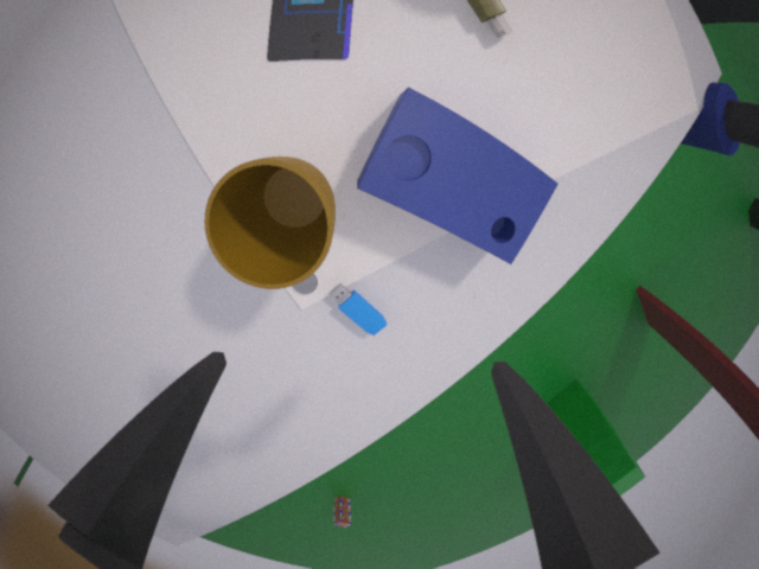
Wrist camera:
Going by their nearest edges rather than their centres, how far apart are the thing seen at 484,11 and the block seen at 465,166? About 7.3 centimetres.
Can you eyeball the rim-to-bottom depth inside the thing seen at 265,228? About 7.2 centimetres.
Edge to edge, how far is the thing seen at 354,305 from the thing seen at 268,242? About 4.7 centimetres.
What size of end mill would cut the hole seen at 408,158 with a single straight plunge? About 2.6 centimetres.
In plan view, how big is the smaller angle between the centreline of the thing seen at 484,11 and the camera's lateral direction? About 58 deg.
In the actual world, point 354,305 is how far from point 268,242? About 8.2 centimetres.
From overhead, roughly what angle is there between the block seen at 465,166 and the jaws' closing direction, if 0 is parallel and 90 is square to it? About 25 deg.
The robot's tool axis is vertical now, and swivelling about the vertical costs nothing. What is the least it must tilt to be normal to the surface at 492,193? About 0 deg.
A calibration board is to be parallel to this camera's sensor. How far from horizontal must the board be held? About 27 deg.
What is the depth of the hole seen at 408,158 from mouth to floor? About 0.4 centimetres.
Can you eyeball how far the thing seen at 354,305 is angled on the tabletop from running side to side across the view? About 48 deg.
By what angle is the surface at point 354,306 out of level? About 1 deg.
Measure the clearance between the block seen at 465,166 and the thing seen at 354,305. About 7.3 centimetres.
